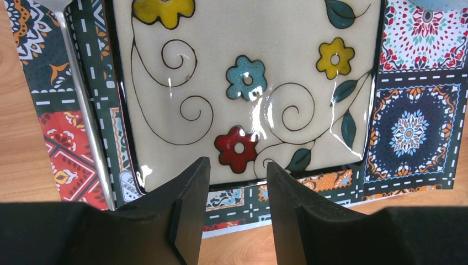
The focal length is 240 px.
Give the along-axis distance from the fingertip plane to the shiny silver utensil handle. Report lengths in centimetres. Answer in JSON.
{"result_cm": 5.6}
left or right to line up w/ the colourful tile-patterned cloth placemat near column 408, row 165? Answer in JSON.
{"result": "right"}
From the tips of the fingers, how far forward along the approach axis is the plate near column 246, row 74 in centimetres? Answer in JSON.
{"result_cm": 7.9}
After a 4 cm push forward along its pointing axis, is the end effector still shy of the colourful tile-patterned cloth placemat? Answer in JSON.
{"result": true}
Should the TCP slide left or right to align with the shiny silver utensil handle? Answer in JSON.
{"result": "left"}
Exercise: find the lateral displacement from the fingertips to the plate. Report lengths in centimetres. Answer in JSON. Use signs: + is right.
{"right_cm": 0.6}
